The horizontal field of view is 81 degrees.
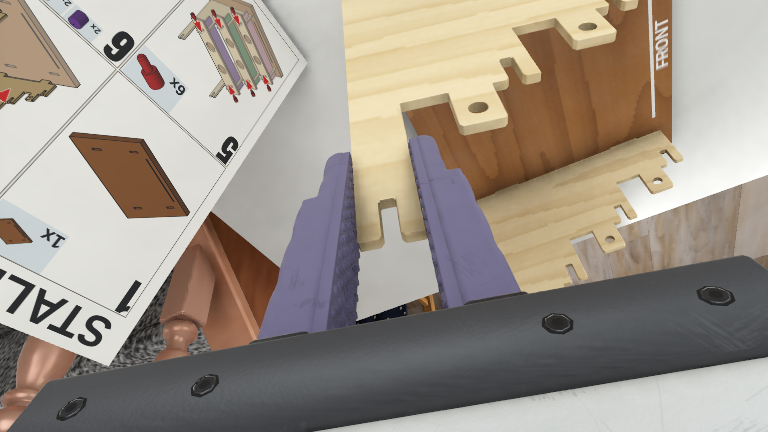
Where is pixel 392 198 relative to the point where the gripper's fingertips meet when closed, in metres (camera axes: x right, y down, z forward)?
(0.003, 0.015, -0.028)

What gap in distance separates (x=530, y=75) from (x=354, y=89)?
8.9 centimetres

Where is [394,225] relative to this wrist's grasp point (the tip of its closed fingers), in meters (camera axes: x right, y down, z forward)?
(0.014, 0.035, 0.409)

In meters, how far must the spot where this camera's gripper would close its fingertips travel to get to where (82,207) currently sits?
0.204

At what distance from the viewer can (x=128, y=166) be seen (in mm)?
303

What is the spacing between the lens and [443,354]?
7.0 centimetres

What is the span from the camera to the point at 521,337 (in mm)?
70

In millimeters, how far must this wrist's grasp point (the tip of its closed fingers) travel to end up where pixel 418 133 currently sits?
289

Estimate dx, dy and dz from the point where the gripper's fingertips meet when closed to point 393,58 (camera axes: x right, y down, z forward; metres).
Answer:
(0.005, -0.067, 0.046)

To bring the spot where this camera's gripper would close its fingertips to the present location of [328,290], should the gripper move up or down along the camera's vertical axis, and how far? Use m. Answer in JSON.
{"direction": "down", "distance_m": 0.040}

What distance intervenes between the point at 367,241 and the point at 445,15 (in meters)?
0.179

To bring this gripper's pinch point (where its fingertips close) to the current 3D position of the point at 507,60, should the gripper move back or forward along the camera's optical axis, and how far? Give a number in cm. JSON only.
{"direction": "forward", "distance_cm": 2.6}

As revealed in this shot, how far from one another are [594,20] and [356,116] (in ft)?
0.454

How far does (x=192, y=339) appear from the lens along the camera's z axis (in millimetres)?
533

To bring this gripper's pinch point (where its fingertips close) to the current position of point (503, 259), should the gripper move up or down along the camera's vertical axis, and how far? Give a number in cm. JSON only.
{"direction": "down", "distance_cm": 3.2}

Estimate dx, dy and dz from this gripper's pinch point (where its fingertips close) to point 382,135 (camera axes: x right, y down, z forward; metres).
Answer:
(-0.001, -0.015, 0.000)

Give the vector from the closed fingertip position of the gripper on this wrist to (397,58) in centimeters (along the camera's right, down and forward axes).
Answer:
(0.7, -6.7, 4.6)

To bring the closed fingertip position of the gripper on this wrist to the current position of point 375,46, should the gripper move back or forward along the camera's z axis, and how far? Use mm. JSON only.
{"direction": "forward", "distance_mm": 60}

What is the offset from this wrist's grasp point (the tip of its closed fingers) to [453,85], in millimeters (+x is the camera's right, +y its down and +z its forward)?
(34, -43, 16)

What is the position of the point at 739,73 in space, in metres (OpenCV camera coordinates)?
(0.386, -0.155, 0.488)
